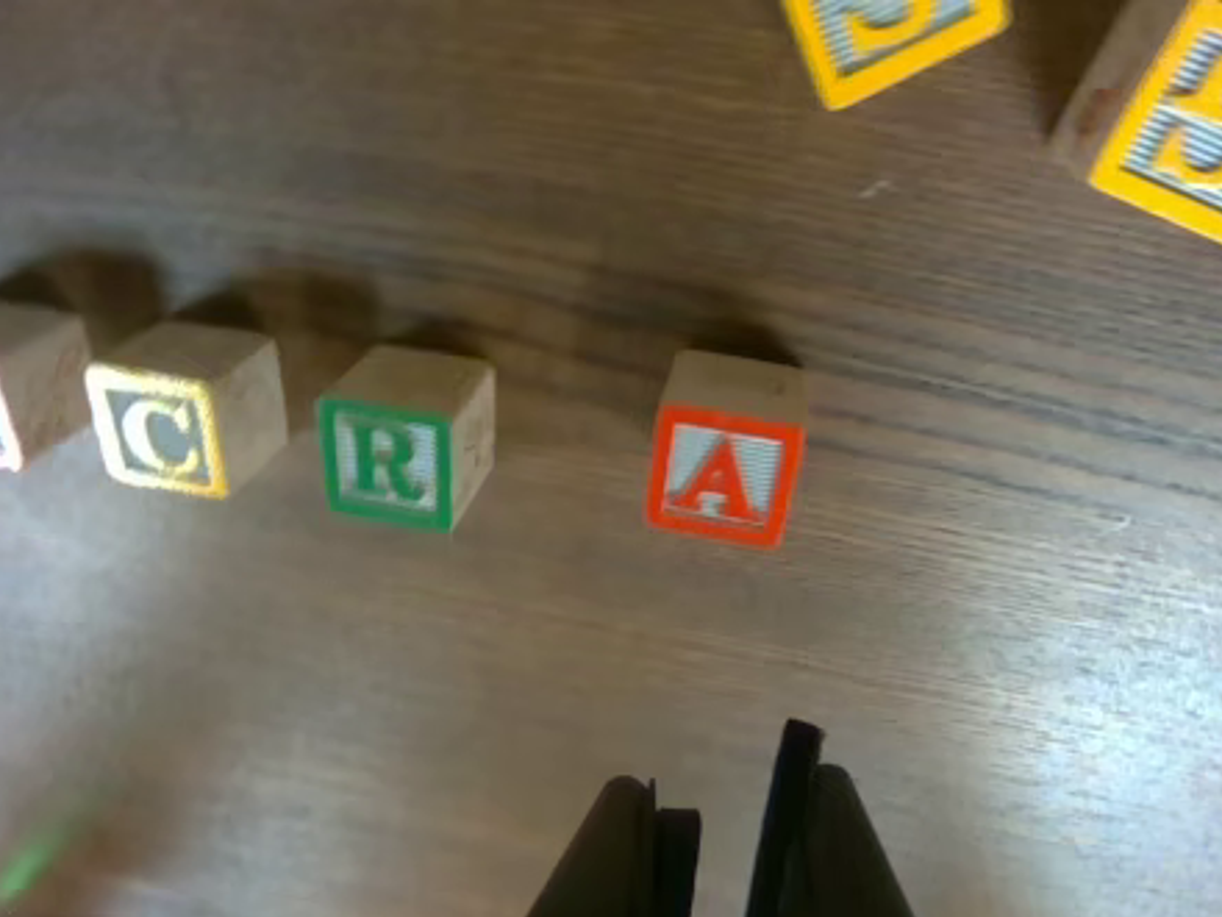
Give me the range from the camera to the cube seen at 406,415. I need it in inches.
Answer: It's 7.6in away.
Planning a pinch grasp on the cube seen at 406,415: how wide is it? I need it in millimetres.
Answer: That'd be about 39mm.
